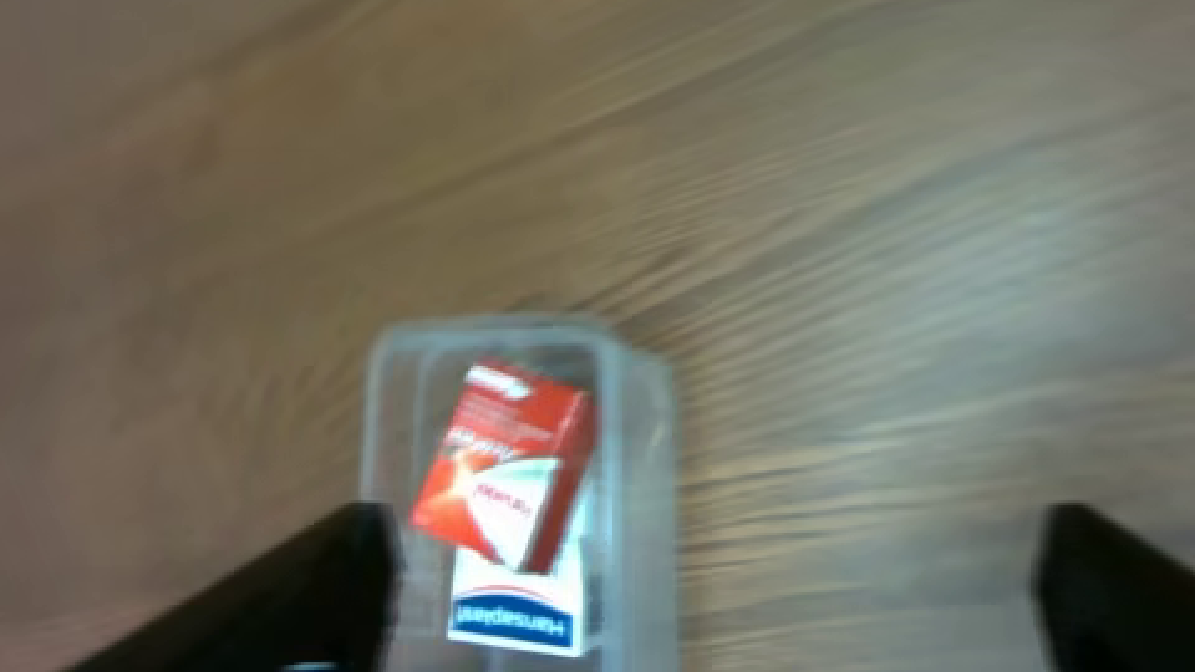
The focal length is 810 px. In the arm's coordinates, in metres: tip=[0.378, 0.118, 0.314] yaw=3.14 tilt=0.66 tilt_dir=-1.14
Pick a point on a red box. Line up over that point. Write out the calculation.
Red box: pixel (506, 461)
Where the gripper would land: (911, 425)
Offset right in the image ≈ -0.185 m
Offset up in the image ≈ -0.017 m
Image right, in the arm's axes = (cos(yaw), sin(yaw)) = (cos(3.14), sin(3.14)) = (-1.000, 0.002)
Image up, in the arm's axes = (-sin(yaw), cos(yaw)) = (-0.002, -1.000)
Move = offset right × image right + offset up × image up = -0.185 × (-1.000, 0.002) + (-0.017) × (-0.002, -1.000) = (0.185, 0.017) m
New position = tip + move = (0.378, 0.118) + (0.185, 0.017) = (0.563, 0.135) m
Length of the move = √(0.185² + 0.017²) = 0.186 m
Lined up before the move (within 0.02 m)? 0.186 ≥ 0.02, so no
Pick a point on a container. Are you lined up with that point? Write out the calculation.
Container: pixel (641, 461)
Where the gripper would land: (911, 425)
Offset right in the image ≈ -0.128 m
Offset up in the image ≈ -0.018 m
Image right, in the arm's axes = (cos(yaw), sin(yaw)) = (cos(3.14), sin(3.14)) = (-1.000, 0.002)
Image up, in the arm's axes = (-sin(yaw), cos(yaw)) = (-0.002, -1.000)
Move = offset right × image right + offset up × image up = -0.128 × (-1.000, 0.002) + (-0.018) × (-0.002, -1.000) = (0.128, 0.018) m
New position = tip + move = (0.378, 0.118) + (0.128, 0.018) = (0.506, 0.136) m
Length of the move = √(0.128² + 0.018²) = 0.129 m
Lined up (within 0.02 m)? 0.129 ≥ 0.02, so no
